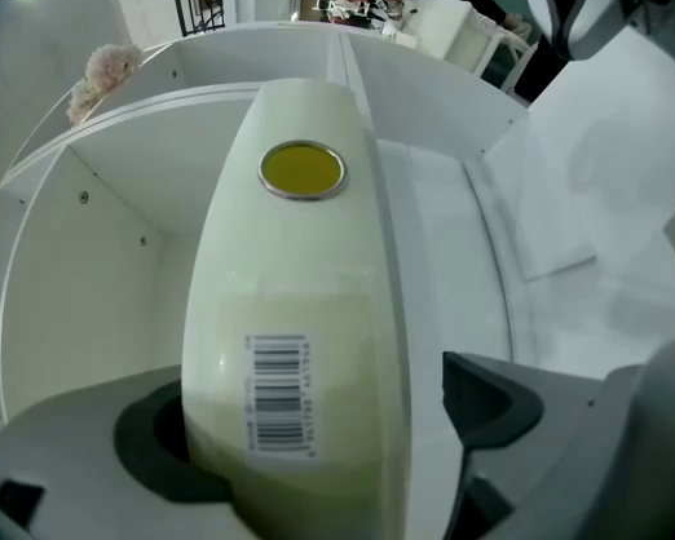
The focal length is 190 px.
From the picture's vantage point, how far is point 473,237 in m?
0.413

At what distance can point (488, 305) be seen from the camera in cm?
36.6

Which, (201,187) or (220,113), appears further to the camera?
(201,187)

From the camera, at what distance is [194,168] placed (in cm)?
16.0

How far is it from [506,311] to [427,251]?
0.258 metres

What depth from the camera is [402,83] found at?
29.8 centimetres

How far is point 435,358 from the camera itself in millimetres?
309

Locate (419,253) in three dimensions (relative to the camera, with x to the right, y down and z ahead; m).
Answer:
(0.163, -0.031, 0.367)

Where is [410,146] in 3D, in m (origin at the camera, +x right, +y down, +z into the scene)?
(0.203, -0.343, 0.464)

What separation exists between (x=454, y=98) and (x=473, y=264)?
0.394m

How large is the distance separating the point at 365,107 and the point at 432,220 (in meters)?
0.333

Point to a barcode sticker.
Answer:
(278, 394)

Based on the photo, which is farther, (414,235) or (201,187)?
(414,235)

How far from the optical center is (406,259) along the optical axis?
1.176 ft

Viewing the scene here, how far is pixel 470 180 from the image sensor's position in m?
0.471

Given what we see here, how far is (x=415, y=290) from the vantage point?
34.3 cm

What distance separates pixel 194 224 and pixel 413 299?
385mm

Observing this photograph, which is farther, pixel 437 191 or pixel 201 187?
pixel 437 191
